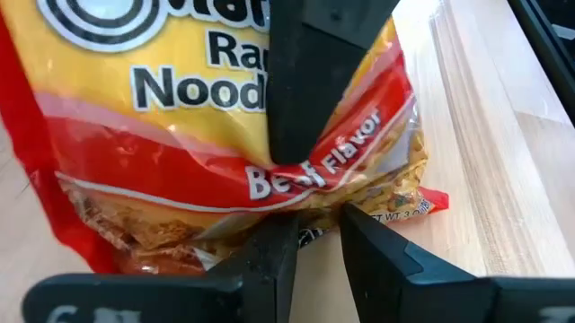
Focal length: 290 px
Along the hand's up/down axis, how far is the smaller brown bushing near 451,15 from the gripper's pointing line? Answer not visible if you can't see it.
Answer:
not visible
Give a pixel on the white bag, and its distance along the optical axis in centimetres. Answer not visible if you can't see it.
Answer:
not visible
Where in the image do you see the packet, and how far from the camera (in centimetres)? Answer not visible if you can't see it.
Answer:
207,135, 7.0 centimetres
